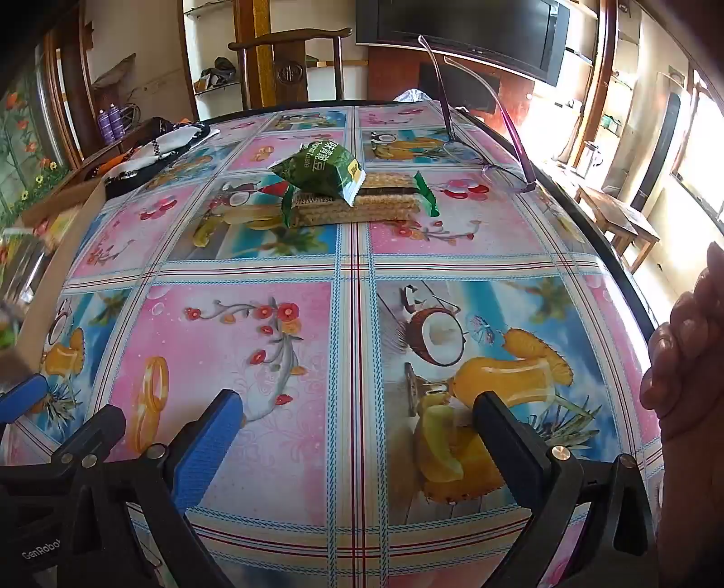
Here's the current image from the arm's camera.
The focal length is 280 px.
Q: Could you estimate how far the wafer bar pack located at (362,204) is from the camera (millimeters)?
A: about 178 mm
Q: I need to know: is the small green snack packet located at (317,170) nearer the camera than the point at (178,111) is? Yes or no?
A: yes
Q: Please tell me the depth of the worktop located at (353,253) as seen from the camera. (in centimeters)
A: about 17 cm
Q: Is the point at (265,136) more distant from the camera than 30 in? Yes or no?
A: no
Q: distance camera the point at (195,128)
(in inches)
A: about 12 in
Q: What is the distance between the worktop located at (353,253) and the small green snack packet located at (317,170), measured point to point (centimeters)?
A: about 6 cm
